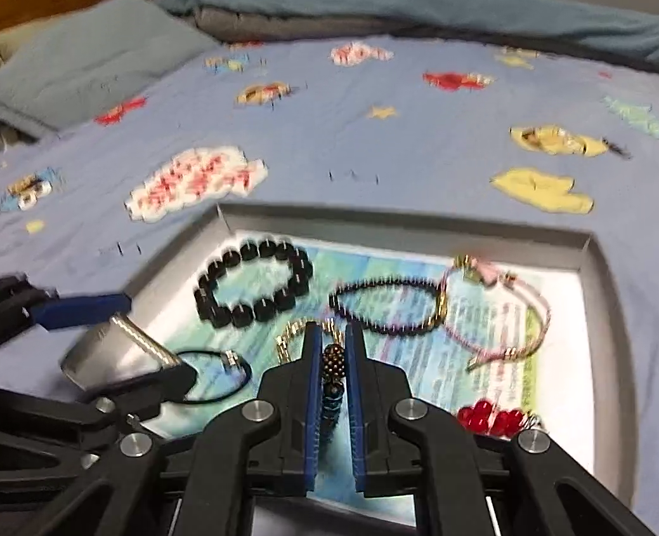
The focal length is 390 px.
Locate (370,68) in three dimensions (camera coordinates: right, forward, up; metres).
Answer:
(0.081, 0.698, 0.393)

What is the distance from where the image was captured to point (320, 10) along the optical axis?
3.123 ft

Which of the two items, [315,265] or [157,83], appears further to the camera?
[157,83]

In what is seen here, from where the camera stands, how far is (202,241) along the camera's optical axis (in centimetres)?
30.7

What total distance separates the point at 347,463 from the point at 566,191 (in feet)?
1.000

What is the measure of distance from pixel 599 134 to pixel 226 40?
1.106 metres

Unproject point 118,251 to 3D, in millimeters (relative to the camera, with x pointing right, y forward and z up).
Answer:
(-200, 331, 13)

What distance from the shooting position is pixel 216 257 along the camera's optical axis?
310 millimetres

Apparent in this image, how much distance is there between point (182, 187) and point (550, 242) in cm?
36.4

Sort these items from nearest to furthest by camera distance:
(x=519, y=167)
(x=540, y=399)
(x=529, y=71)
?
(x=540, y=399)
(x=519, y=167)
(x=529, y=71)

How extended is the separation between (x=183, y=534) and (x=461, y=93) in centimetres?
64.0

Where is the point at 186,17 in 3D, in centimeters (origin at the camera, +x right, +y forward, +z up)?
(-49.7, 107.9, 85.3)

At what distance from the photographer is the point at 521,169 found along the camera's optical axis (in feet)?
1.170

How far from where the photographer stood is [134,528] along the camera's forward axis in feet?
0.156

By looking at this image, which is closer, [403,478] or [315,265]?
[403,478]

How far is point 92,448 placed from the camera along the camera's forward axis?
106mm

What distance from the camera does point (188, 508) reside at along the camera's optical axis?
0.167ft

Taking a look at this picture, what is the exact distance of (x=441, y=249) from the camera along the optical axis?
26.6 centimetres

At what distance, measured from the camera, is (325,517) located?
14.7cm

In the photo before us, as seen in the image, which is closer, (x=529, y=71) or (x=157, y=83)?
(x=529, y=71)

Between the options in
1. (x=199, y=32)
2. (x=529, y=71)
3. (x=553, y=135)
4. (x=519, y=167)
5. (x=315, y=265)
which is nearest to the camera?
(x=315, y=265)

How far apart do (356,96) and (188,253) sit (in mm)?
413

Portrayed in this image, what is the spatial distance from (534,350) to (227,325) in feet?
0.626
